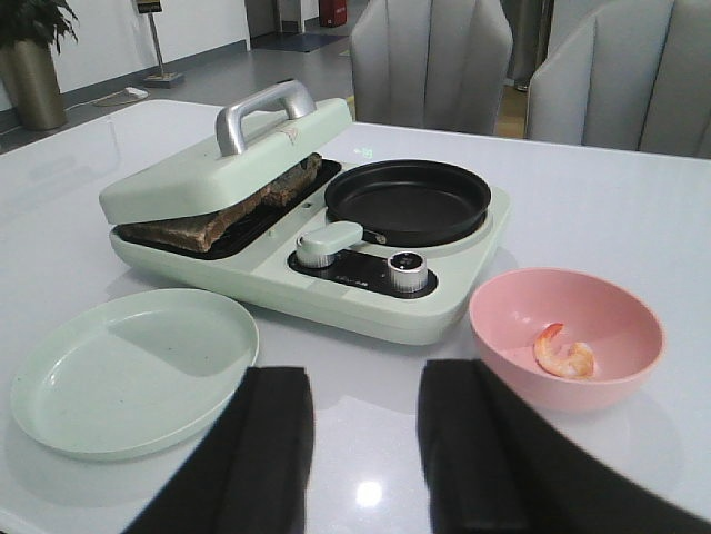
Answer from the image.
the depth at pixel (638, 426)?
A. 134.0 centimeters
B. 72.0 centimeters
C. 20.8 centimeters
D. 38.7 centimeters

D

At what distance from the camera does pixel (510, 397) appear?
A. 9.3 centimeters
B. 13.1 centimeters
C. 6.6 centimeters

A

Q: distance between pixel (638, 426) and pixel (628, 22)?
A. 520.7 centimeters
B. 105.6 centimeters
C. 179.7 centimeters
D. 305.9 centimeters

B

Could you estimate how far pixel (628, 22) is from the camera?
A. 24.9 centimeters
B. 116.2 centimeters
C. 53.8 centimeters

B

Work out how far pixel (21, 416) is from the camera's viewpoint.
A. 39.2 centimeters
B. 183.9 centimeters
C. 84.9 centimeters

A

